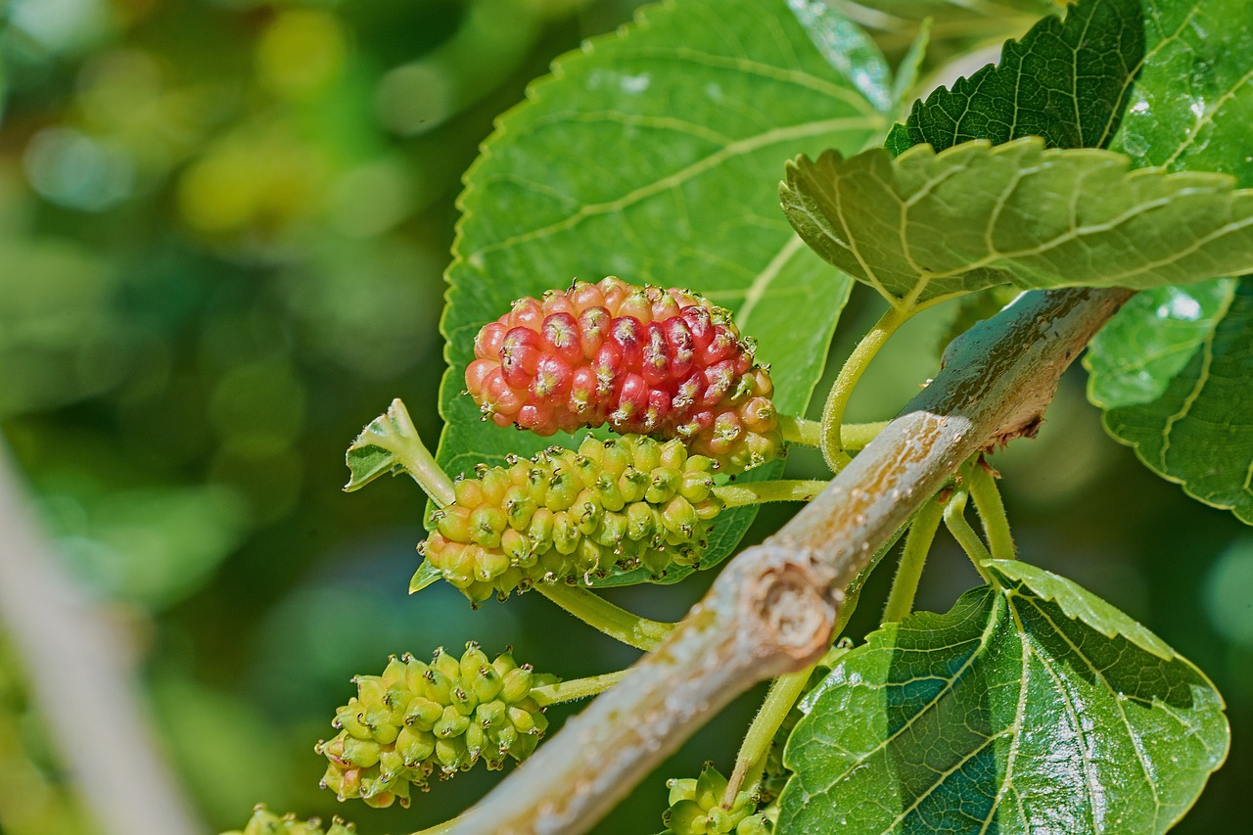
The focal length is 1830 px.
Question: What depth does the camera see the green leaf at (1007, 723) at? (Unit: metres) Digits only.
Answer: 0.137

